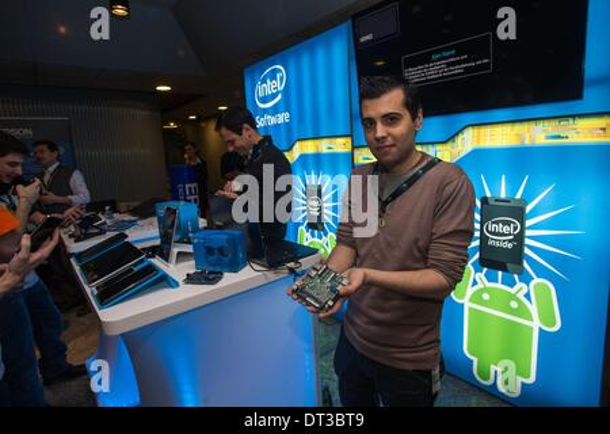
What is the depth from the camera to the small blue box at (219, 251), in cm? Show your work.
Edges: (193, 251), (247, 251)
Physical size across the view ≈ 22.2 cm
Size in the image = 247 − 193 = 54 px
Focal length ≈ 360 px
Distance from the camera = focal length × physical size / size in the image = 360 × 22.2 / 54 = 148.0 cm
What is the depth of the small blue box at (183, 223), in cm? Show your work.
Edges: (156, 217), (199, 217)
Physical size across the view ≈ 21.1 cm
Size in the image = 199 − 156 = 43 px
Distance from the camera = focal length × physical size / size in the image = 360 × 21.1 / 43 = 176.7 cm
